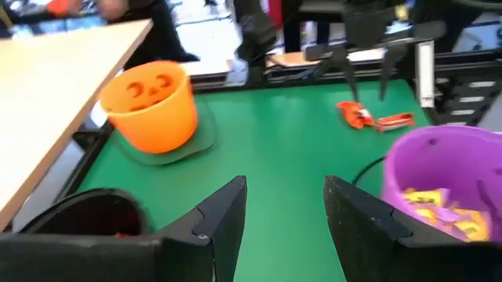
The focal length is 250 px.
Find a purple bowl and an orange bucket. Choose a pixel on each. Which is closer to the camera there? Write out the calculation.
Purple bowl: pixel (447, 156), depth ≈ 34.6 cm
Orange bucket: pixel (147, 96), depth ≈ 57.9 cm
Comparison: 34.6 < 57.9
Answer: purple bowl
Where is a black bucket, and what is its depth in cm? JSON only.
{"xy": [100, 211], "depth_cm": 35.1}
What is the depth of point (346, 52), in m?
0.376
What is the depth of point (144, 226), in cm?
27.9
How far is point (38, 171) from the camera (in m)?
0.542
